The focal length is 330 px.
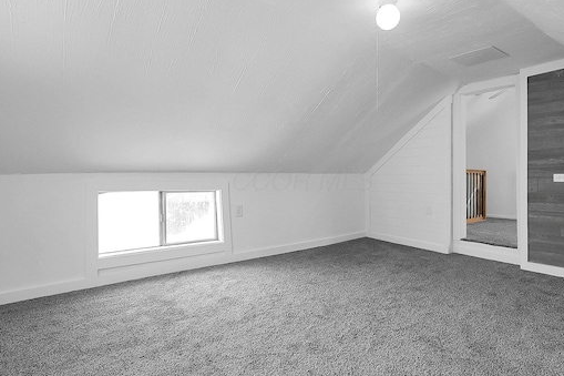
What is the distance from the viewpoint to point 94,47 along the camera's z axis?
6.82 ft

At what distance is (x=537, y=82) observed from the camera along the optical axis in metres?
3.29

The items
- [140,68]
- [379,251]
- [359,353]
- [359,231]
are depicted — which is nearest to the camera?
[359,353]

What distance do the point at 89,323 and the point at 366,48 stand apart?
3016 millimetres

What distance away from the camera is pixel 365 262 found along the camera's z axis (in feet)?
12.6

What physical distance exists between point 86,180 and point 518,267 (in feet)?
14.7

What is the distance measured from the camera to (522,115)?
340cm

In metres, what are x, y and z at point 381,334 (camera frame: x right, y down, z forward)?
(0.64, 0.93, 2.10)

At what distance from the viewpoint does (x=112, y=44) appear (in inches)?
82.5

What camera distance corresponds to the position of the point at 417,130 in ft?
14.8

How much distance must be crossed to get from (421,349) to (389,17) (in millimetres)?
2045

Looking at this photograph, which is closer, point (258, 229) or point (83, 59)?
point (83, 59)

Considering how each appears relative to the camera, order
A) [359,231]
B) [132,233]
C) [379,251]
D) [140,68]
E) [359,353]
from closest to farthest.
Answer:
[359,353], [140,68], [132,233], [379,251], [359,231]

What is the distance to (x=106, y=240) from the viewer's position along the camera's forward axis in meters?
3.52

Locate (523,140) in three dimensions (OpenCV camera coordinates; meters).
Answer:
(2.60, -0.51, 3.39)

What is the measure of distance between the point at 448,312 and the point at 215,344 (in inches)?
65.2

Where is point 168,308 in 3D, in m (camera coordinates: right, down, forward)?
(-0.86, 0.92, 2.63)

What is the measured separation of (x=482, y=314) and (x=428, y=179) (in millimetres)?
2377

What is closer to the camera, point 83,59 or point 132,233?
point 83,59

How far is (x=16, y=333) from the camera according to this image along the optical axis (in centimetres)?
230

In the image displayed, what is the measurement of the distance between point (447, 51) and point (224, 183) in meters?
2.72

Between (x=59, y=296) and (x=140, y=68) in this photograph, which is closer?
(x=140, y=68)

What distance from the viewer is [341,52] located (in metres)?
2.78
